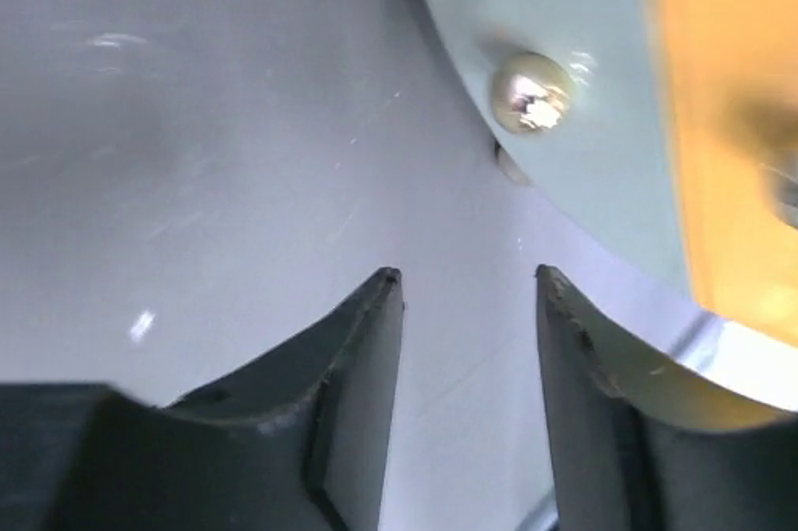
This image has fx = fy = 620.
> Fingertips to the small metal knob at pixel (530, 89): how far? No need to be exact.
51 mm
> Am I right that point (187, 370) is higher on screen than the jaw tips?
no
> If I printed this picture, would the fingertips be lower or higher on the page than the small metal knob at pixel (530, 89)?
lower
